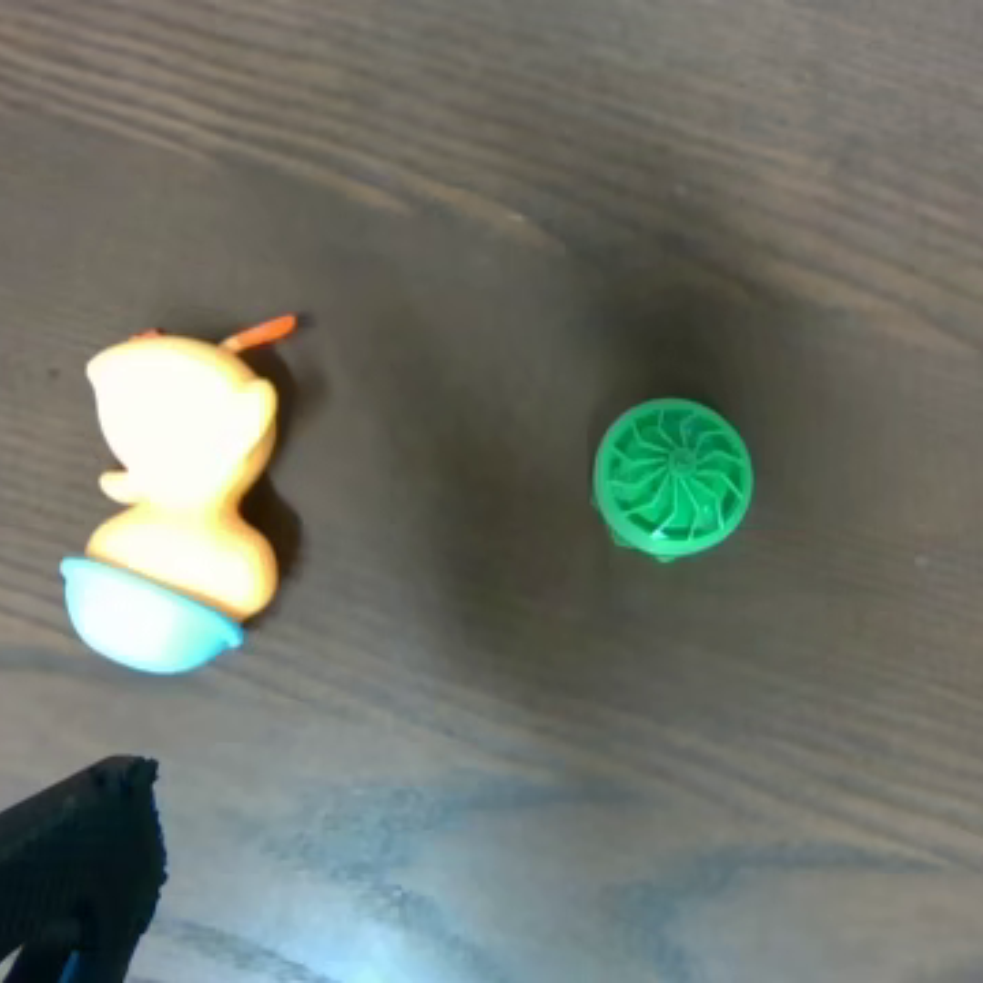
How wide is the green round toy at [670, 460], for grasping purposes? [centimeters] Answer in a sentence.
Side to side, the width of the green round toy at [670, 460] is about 5.1 centimetres.
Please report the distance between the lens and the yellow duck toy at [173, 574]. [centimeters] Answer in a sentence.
The photo places the yellow duck toy at [173, 574] at a depth of 25.1 centimetres.
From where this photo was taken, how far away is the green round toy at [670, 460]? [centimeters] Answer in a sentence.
As far as I can tell, the green round toy at [670, 460] is 28.5 centimetres from the camera.
